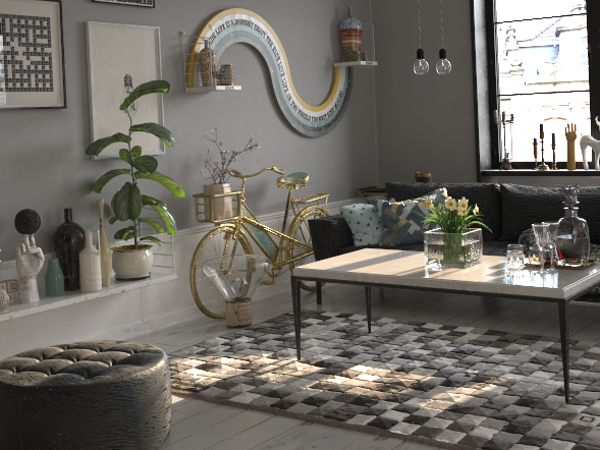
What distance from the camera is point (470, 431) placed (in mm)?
3638

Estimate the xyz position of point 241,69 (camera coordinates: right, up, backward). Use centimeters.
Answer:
(-41, 109, -628)

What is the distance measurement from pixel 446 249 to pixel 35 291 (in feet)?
6.96

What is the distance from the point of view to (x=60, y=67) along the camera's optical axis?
196 inches

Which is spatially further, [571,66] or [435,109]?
[571,66]

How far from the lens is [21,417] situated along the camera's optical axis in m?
3.39

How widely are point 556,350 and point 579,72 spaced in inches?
1379

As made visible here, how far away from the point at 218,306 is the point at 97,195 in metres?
1.30

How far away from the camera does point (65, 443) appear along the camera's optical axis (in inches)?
133

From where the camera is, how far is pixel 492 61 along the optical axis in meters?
7.23

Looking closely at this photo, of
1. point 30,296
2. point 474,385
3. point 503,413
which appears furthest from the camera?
point 30,296

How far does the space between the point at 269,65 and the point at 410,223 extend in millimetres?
1557

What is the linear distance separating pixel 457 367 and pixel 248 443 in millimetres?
1335

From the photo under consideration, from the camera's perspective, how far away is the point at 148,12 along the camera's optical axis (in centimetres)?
553

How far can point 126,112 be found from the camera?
540 cm

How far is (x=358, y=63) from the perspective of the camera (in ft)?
23.1

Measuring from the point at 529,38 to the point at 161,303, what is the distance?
35.6 metres

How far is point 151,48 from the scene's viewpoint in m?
5.54

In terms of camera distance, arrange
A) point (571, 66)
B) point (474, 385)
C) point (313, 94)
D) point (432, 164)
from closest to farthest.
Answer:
1. point (474, 385)
2. point (313, 94)
3. point (432, 164)
4. point (571, 66)

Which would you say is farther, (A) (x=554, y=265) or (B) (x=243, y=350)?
(B) (x=243, y=350)

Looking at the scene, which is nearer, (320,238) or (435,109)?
(320,238)

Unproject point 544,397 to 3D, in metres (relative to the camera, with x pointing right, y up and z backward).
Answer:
(1.06, -0.74, -4.01)

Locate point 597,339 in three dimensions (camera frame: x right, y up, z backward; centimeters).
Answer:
(163, -62, -502)
